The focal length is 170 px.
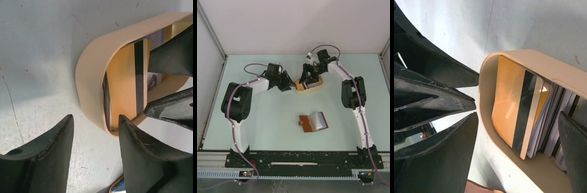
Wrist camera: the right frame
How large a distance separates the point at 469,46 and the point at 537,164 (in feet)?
0.62

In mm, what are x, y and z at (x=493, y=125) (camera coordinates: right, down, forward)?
(4, 32, 193)

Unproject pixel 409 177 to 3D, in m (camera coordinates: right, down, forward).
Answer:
(-0.026, 0.026, 0.061)

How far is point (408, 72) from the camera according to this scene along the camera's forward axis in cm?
15.6

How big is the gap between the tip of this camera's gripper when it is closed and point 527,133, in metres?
0.02

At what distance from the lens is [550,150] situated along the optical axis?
0.16 metres

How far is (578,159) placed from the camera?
0.09m

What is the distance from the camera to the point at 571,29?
128 mm

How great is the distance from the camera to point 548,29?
144 millimetres

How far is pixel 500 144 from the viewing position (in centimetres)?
18.5

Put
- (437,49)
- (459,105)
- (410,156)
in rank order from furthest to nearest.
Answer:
(437,49) > (459,105) > (410,156)

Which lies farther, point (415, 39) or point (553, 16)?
point (415, 39)

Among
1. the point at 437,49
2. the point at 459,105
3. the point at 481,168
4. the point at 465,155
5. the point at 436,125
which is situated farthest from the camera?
the point at 436,125

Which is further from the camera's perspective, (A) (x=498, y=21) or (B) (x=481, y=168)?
(B) (x=481, y=168)

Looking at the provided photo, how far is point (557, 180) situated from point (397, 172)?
5.41 inches

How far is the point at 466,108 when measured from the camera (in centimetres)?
17.6

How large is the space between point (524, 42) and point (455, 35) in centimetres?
15.1

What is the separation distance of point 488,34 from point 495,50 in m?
0.02

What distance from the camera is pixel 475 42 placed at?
247 mm

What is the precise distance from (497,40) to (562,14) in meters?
0.09

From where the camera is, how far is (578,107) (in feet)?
0.41

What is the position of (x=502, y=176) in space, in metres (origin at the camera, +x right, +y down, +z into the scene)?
(0.021, 0.133, 0.288)

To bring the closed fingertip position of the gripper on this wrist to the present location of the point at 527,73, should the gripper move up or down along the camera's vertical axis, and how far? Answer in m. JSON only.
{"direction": "up", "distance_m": 0.035}

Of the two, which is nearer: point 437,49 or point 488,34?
point 437,49

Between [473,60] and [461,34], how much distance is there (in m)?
0.05

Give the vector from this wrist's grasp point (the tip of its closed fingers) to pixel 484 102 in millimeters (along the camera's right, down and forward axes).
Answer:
(-29, -11, 40)

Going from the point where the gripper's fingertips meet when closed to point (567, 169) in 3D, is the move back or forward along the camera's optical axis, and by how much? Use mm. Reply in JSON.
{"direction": "back", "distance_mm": 34}
